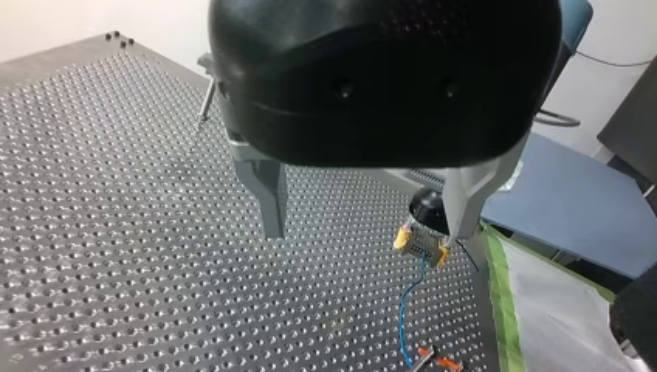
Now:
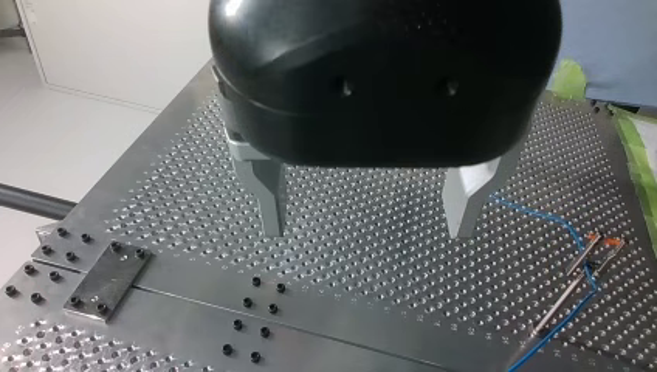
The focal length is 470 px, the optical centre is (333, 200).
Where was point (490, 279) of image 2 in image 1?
out of view
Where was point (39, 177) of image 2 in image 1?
out of view
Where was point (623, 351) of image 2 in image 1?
out of view
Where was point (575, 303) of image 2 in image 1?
out of view
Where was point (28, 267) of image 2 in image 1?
out of view
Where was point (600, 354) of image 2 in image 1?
out of view
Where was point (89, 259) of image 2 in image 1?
out of view
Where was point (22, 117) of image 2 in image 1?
out of view
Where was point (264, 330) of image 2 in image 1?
out of view
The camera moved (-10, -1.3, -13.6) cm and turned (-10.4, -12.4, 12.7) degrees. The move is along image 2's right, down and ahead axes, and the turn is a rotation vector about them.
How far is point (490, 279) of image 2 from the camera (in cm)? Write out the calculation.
Same point in image 1: out of view, so can't triangulate
Depth by eye ~ 60.9 cm
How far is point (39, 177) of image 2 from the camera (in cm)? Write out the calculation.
Same point in image 1: out of view, so can't triangulate
Depth by eye ~ 163.2 cm
